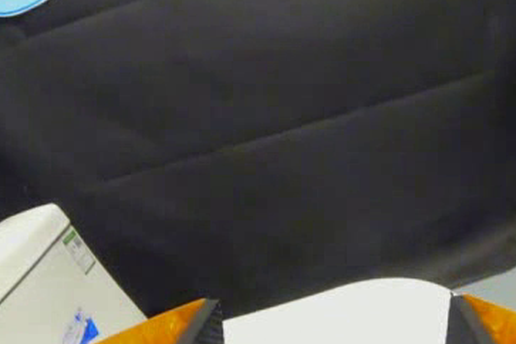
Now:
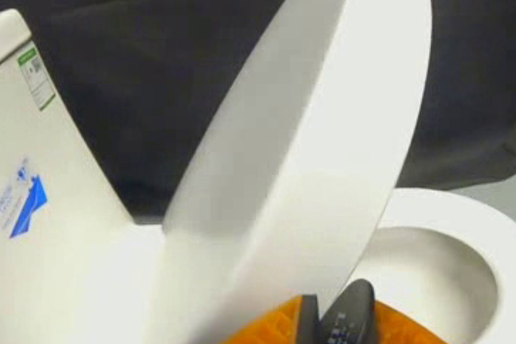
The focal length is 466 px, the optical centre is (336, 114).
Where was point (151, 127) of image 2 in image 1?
[190, 268]
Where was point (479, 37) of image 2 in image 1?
[461, 149]
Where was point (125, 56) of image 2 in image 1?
[156, 213]
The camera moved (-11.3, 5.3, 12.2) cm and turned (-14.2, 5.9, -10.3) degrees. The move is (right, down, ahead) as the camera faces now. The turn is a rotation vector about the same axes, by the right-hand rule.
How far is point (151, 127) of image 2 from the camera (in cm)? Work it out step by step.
In image 1: (190, 268)
Lens distortion: too large to triangulate
Depth ~ 83.7 cm
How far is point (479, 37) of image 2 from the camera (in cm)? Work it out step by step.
In image 1: (461, 149)
Lens distortion: too large to triangulate
Depth ~ 88.0 cm
